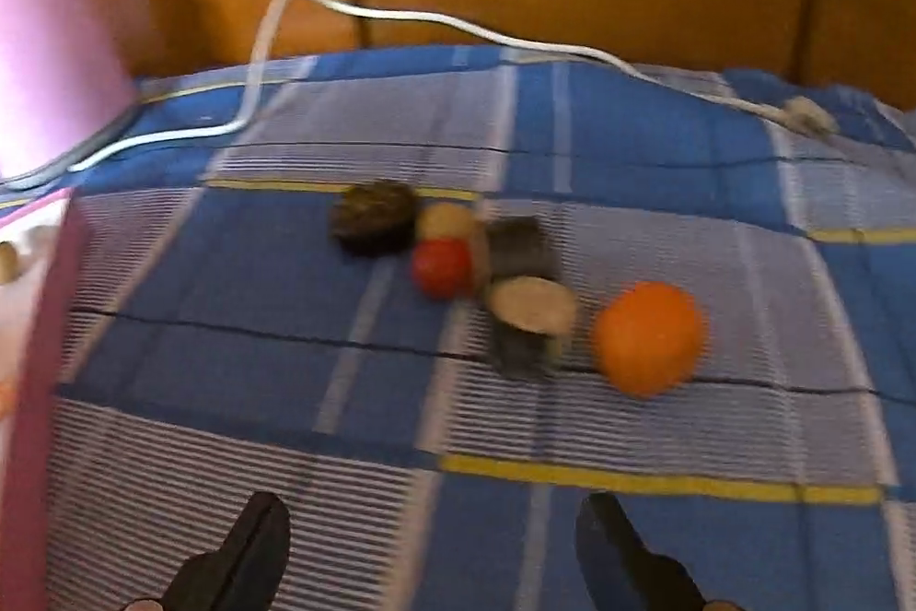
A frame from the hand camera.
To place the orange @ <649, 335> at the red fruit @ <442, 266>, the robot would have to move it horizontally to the left in the image.
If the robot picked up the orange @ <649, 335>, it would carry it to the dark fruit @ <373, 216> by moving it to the left in the frame.
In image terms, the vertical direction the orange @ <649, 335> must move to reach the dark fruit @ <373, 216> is up.
